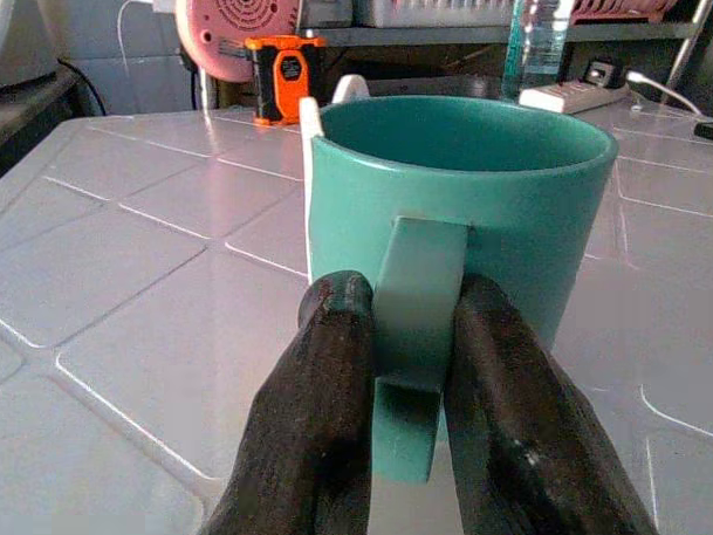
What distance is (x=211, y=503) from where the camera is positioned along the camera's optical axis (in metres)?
0.14

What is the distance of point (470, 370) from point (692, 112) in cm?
69.1

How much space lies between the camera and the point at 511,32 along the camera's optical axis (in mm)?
621

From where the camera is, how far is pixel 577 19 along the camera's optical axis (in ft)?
2.20

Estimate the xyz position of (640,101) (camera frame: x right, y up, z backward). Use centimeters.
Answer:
(38.1, 22.3, -63.2)

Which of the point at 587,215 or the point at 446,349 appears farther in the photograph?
the point at 587,215

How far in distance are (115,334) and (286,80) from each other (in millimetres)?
359

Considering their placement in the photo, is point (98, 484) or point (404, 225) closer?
point (404, 225)

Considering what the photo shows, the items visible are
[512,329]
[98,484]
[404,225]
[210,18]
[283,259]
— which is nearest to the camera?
[512,329]

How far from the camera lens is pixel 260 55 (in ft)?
1.54

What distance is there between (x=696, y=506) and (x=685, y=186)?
1.000 ft

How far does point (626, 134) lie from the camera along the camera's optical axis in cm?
50.3

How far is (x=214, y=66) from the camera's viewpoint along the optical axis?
503 millimetres

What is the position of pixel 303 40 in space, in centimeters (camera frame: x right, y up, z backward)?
(-5.4, 23.2, -47.7)

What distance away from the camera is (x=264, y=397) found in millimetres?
66

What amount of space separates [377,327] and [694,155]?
1.611ft

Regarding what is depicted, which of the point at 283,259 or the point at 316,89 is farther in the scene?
the point at 316,89

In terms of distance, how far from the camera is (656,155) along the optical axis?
1.442 feet

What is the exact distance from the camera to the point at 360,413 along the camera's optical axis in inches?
2.42

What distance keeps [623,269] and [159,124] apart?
1.541 ft

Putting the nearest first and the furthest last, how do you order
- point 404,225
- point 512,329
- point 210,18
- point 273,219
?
point 512,329, point 404,225, point 273,219, point 210,18

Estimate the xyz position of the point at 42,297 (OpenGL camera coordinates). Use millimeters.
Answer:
(-151, -15, -223)

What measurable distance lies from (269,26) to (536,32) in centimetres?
33.8
